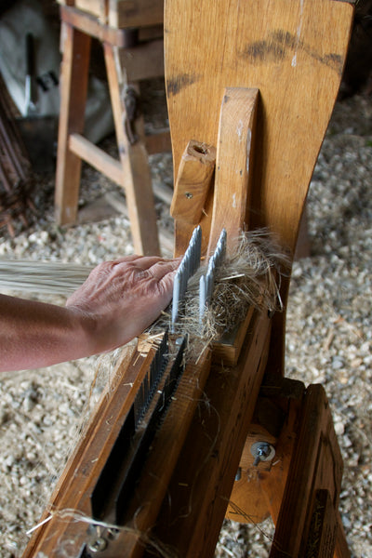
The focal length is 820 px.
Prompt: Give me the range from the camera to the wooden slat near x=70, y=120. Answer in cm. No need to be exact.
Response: 247

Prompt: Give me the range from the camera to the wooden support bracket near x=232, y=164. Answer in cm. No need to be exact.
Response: 140

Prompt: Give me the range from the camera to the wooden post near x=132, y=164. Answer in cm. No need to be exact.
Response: 225

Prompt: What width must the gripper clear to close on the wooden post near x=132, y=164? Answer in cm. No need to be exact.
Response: 7

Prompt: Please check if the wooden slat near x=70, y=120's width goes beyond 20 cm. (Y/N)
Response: N

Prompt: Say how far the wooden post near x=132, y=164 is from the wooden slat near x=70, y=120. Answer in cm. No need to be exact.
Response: 34

